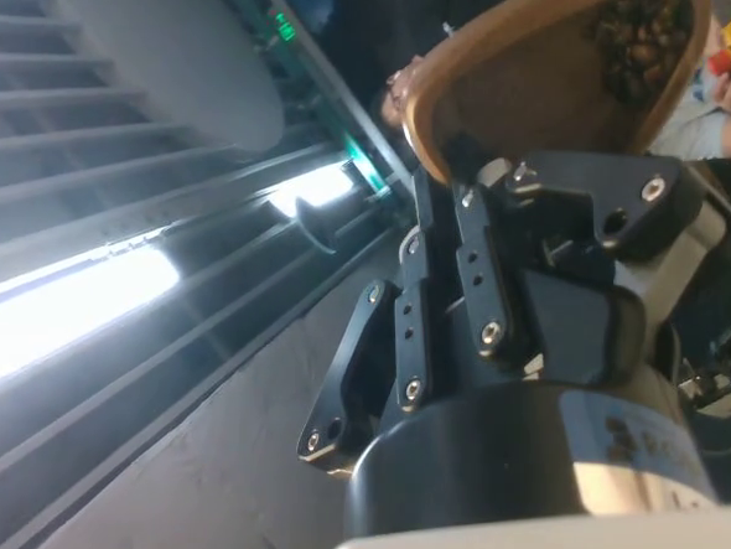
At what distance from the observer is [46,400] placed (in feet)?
6.534

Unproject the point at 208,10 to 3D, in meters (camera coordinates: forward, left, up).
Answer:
(4.033, 0.830, 1.399)

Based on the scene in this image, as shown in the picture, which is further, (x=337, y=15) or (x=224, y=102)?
(x=337, y=15)

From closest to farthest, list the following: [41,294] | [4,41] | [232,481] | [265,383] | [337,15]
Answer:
1. [41,294]
2. [232,481]
3. [265,383]
4. [4,41]
5. [337,15]

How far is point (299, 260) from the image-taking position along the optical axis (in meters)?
3.280

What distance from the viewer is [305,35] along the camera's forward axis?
430.2 centimetres

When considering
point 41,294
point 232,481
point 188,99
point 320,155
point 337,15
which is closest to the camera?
point 41,294

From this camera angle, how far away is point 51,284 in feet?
6.902

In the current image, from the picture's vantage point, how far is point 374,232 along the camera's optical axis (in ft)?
13.320

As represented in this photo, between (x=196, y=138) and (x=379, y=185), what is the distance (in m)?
1.261

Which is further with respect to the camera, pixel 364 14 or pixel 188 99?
pixel 364 14

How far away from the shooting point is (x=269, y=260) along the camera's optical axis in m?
3.131

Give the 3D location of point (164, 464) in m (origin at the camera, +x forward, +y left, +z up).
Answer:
(2.090, 0.555, -0.523)

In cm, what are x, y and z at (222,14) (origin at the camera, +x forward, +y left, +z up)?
(413.6, 77.8, 141.5)

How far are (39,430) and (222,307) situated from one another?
91.3 cm

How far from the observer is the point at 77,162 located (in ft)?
8.914

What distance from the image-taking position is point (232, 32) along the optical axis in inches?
161.42

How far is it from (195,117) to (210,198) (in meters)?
0.568

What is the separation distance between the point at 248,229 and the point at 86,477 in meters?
1.446

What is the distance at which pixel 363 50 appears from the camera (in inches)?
179.86

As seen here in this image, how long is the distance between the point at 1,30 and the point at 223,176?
3.160ft

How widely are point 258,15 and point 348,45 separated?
563mm

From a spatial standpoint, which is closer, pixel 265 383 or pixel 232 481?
pixel 232 481
